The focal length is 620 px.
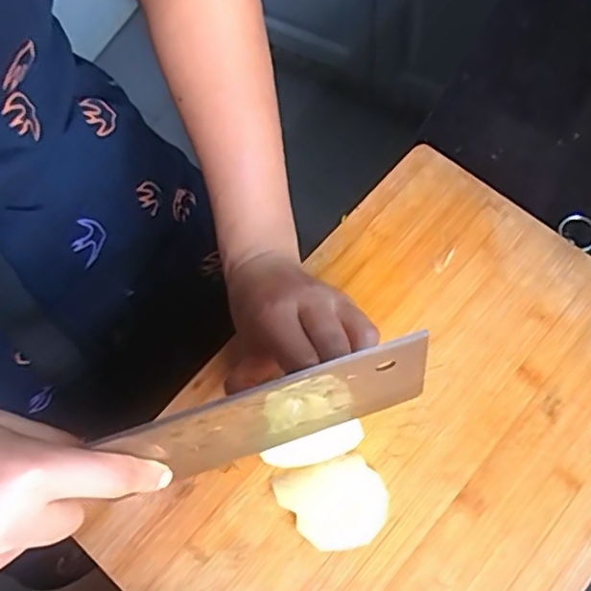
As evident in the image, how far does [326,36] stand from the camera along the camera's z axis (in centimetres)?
122.2

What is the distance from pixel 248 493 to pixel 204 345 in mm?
187

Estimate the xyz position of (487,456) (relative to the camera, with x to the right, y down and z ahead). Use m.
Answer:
(0.124, 0.103, 0.387)

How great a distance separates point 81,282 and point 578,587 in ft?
1.239

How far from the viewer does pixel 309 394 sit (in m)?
0.294

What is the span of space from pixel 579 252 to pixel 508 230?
0.051m

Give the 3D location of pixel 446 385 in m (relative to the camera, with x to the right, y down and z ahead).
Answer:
(0.101, 0.060, 0.406)

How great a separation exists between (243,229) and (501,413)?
8.13 inches

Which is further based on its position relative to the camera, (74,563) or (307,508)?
(74,563)

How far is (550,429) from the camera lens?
389 millimetres

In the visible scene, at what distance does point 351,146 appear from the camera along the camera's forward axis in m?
1.364

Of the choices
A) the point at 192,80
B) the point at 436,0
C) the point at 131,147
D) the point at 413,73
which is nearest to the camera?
the point at 192,80

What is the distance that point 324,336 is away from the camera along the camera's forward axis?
331mm

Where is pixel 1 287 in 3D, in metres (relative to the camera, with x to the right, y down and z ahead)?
(-0.182, -0.004, 0.396)

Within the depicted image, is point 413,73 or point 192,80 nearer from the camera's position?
point 192,80

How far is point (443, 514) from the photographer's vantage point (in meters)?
0.375

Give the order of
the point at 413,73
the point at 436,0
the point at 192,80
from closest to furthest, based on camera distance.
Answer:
the point at 192,80
the point at 436,0
the point at 413,73

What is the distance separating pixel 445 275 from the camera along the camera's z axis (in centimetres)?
43.2

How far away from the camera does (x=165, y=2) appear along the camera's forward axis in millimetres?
392

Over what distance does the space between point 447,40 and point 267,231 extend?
77.5 centimetres

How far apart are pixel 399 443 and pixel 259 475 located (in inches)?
3.66

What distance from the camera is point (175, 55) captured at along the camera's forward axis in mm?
402
